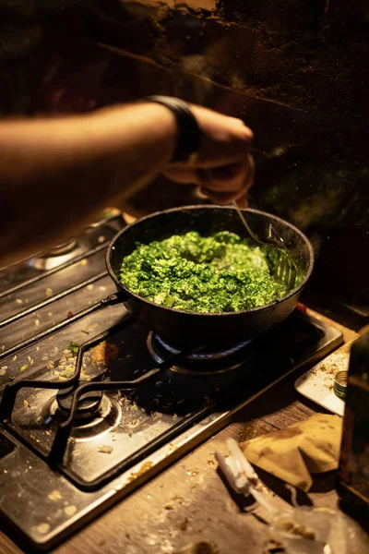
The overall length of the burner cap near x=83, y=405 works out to 0.052 m.
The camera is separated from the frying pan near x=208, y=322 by 1.110 m.
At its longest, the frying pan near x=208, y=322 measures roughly 0.244 m.
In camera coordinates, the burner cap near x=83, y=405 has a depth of 1.121 m.
